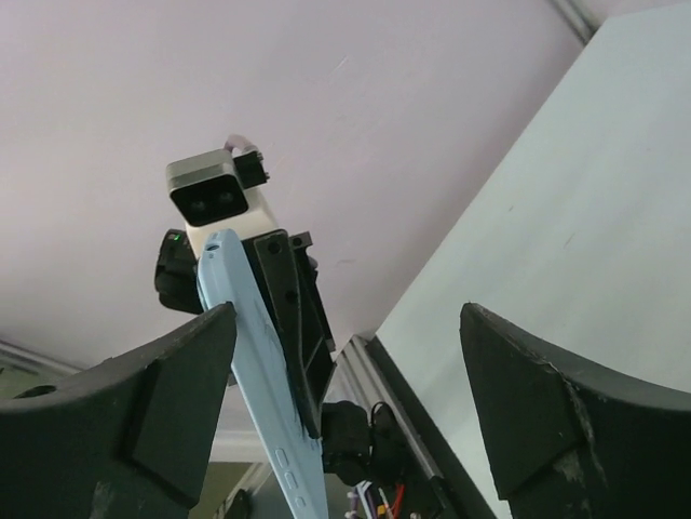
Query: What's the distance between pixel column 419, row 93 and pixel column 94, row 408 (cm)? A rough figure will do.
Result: 76 cm
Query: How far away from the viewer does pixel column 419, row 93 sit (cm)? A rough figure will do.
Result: 74 cm
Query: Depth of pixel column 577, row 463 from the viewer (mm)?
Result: 72 mm
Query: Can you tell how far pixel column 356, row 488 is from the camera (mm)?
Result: 635 mm
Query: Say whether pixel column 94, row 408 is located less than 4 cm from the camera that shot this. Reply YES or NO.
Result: NO
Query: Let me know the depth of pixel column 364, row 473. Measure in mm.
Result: 536 mm
